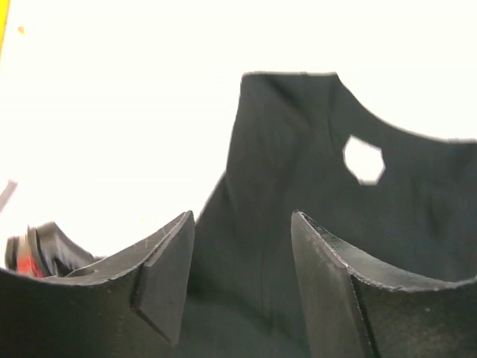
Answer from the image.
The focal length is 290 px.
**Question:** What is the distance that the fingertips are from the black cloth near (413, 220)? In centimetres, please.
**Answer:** 17.9 cm

